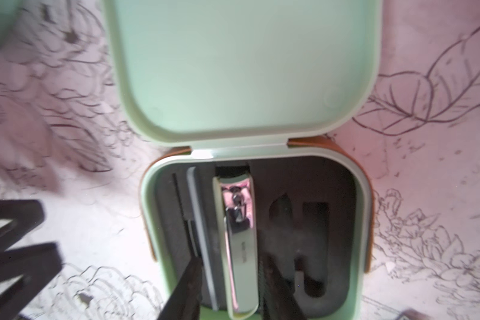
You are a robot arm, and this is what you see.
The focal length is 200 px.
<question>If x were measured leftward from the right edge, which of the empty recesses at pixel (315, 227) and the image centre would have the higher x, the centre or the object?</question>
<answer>The centre</answer>
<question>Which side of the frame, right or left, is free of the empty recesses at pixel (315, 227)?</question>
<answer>Left</answer>
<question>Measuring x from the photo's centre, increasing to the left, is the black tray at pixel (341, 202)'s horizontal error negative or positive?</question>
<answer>Negative</answer>
